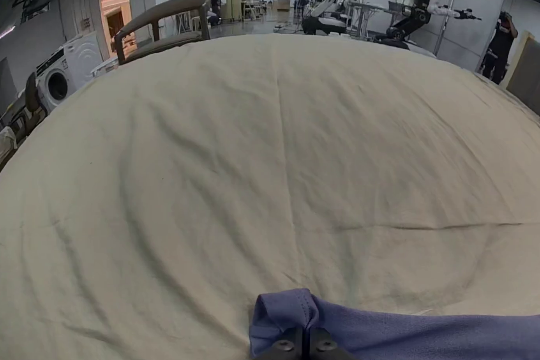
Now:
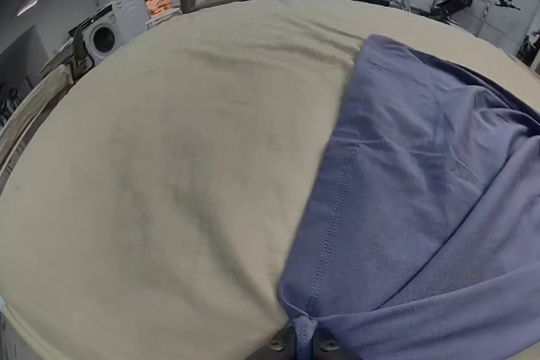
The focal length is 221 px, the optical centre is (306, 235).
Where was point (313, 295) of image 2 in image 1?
moved
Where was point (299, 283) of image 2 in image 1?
moved
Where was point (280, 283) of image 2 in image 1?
moved
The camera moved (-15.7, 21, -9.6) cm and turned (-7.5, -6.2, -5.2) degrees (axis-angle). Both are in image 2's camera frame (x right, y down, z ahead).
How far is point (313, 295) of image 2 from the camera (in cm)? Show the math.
In image 1: it moved, so can't triangulate
Depth by eye ~ 11.6 cm
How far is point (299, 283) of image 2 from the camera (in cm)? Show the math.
In image 1: it moved, so can't triangulate
Depth by eye ~ 11.9 cm
